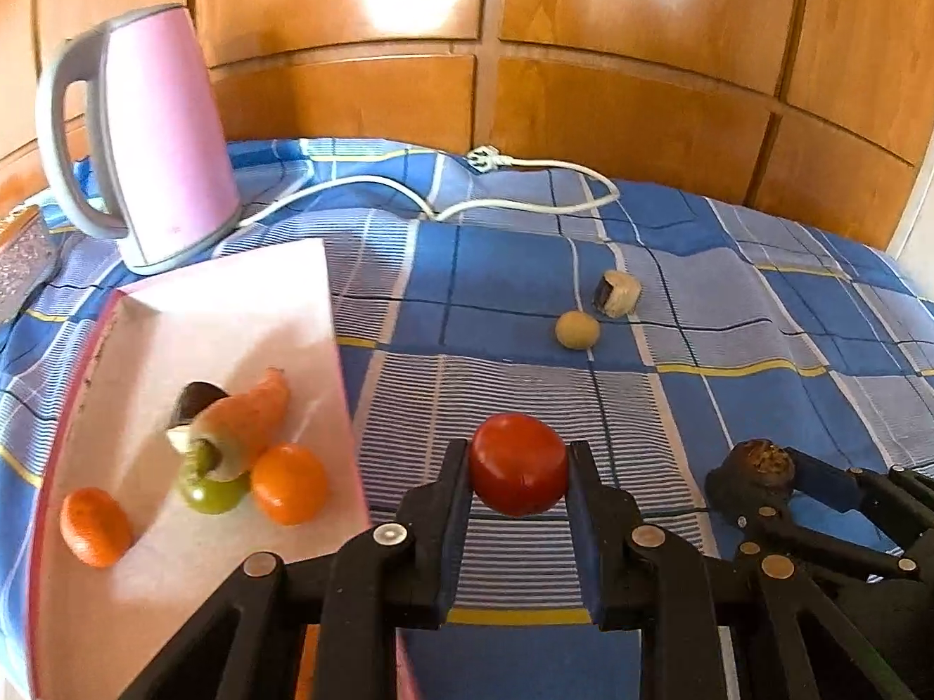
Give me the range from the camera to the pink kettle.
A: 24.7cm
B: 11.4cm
A

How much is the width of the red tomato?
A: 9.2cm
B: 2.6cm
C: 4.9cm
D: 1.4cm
B

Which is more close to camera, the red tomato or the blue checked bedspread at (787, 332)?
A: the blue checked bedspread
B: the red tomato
B

